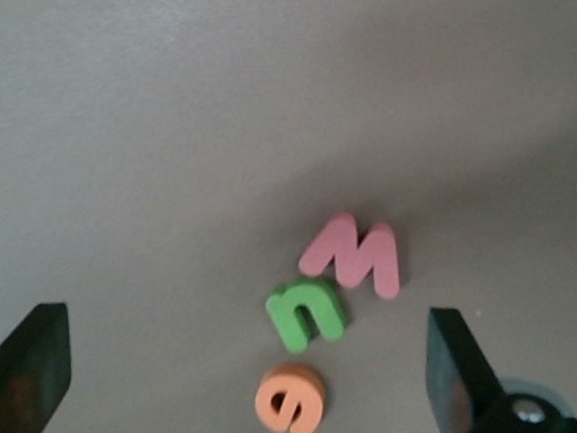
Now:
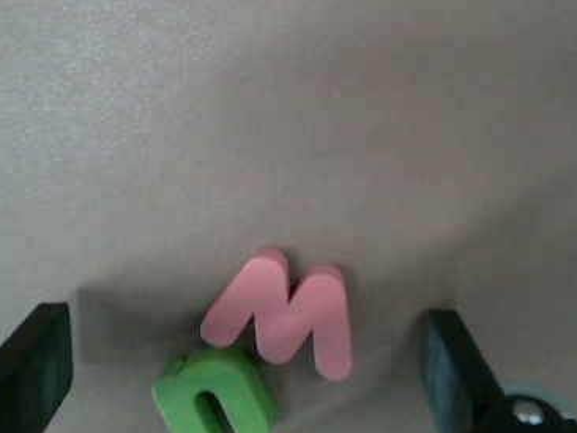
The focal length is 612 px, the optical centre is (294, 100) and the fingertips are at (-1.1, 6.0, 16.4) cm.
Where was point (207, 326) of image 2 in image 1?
[303, 262]
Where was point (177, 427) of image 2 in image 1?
[282, 327]
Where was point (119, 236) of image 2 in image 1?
[226, 182]
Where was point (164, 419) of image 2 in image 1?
[274, 322]
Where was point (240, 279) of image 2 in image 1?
[326, 231]
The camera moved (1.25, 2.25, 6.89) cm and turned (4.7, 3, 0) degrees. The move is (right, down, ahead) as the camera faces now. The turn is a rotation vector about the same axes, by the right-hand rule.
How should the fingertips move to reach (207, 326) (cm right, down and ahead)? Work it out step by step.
Same point in image 1: (303, 262)
Lens distortion: small
With the camera's turn undone = (303, 262) rotated by (-4.7, -3, 0) degrees = (271, 317)
Disparity in x = 271 - 207 = 64 px
Pixels from centre = 271 - 294 = -23 px
Depth = (focal length * move right - pixels from centre * move ahead) / disparity = (612 * 1.25 - (-23) * 6.89) / 64 = (765 - (-158.47)) / 64 = 923.47 / 64 = 14.4 cm
Right of the camera = (x - centre x) * depth / focal length = (207 - 294) * 14.4 / 612 = -2.0 cm
Down from the camera = (y - centre y) * depth / focal length = (326 - 100) * 14.4 / 612 = 5.3 cm
From the fingertips = (right, down, depth) - fingertips = (-2.0, 5.3, 14.4) - (-1.1, 6.0, 16.4) = (-0.9, -0.7, -2.0) cm
Would closing now pinch that exact spot? yes
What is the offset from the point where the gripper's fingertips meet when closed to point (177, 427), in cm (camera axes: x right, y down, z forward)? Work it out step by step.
Same point in image 1: (282, 327)
Lens distortion: small
With the camera's turn undone = (282, 327) rotated by (-4.7, -3, 0) degrees = (249, 387)
Disparity in x = 249 - 177 = 72 px
Pixels from centre = 249 - 294 = -45 px
Depth = (focal length * move right - pixels from centre * move ahead) / disparity = (612 * 1.25 - (-45) * 6.89) / 72 = (765 - (-310.05)) / 72 = 1075.05 / 72 = 14.9 cm
Right of the camera = (x - centre x) * depth / focal length = (177 - 294) * 14.9 / 612 = -2.8 cm
Down from the camera = (y - centre y) * depth / focal length = (427 - 100) * 14.9 / 612 = 8.0 cm
From the fingertips = (right, down, depth) - fingertips = (-2.8, 8.0, 14.9) - (-1.1, 6.0, 16.4) = (-1.7, 2.0, -1.5) cm
Would closing now pinch that exact spot? no
